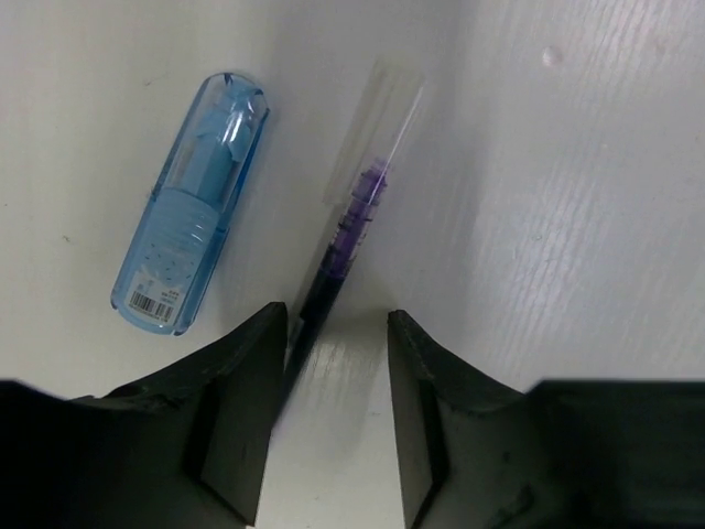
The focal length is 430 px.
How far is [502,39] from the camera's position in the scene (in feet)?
0.405

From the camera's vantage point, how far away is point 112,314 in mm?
151

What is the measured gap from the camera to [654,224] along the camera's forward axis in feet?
0.460

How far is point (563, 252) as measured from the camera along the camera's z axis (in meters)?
0.144

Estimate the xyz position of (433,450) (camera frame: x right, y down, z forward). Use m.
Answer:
(0.011, 0.025, 0.060)

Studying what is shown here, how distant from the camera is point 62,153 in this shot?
0.439 ft

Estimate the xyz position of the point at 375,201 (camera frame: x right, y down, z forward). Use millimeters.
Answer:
(7, -21, 138)

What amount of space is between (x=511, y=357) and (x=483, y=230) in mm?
49

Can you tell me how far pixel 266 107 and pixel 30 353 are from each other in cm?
12.5

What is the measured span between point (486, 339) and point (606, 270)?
0.152 feet

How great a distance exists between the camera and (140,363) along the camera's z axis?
15.7 centimetres

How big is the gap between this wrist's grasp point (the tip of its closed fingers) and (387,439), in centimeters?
5.6

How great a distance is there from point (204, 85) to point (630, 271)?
148 mm

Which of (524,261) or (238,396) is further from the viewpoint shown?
(524,261)

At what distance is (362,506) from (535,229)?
13.0 centimetres

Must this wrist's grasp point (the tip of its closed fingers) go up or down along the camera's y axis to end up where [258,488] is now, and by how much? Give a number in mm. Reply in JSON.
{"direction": "down", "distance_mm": 40}

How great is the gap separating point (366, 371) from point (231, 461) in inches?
3.10

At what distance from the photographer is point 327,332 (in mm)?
153

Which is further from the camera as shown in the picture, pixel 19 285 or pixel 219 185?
pixel 19 285

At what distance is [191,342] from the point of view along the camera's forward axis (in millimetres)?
155

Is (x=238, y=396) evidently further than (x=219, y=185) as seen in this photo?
No

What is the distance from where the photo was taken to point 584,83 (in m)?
0.127

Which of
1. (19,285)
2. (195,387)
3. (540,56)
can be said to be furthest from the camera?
(19,285)

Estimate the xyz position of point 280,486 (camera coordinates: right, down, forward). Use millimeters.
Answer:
(-29, 89, 175)

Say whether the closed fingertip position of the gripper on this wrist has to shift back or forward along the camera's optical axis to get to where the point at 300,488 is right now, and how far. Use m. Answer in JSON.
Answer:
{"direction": "forward", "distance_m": 0.026}

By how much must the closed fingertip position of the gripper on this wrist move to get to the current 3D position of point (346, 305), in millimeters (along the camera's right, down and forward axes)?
(4, -4, 0)

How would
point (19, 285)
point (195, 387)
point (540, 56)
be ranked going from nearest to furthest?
point (195, 387) < point (540, 56) < point (19, 285)
